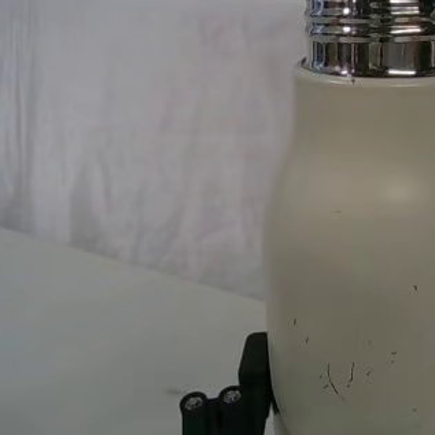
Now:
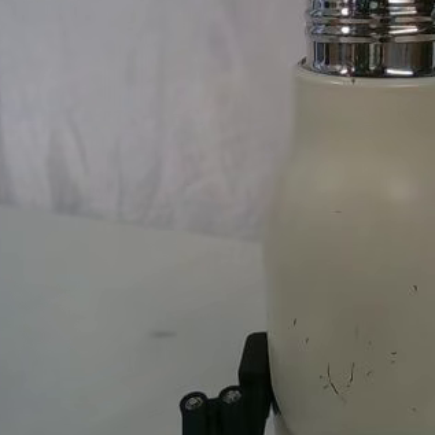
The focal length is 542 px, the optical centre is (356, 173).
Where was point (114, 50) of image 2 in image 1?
[153, 99]
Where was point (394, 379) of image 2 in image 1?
moved
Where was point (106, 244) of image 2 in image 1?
[122, 289]
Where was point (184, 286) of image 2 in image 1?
[196, 342]
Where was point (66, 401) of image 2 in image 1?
out of view
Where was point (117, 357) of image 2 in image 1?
[129, 413]
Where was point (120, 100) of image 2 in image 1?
[151, 147]
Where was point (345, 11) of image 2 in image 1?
moved
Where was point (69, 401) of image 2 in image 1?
out of view
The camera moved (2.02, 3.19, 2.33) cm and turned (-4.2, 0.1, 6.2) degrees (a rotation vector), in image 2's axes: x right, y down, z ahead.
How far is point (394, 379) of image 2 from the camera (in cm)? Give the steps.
Same point in image 1: it moved, so can't triangulate
Depth: about 13.4 cm
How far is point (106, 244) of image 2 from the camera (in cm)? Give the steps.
Same point in image 1: (122, 289)
Lens distortion: small
Corrected for the turn = (122, 289) rotated by (4.2, -0.1, -6.2) degrees = (136, 272)
Shift in x = 136 - 106 = 30 px
Pixels from centre = 136 - 356 = -220 px
Depth = (focal length * move right - pixels from centre * move ahead) / shift = (542 * 2.02 - (-220) * 2.33) / 30 = (1094.84 - (-512.6)) / 30 = 1607.44 / 30 = 53.6 cm
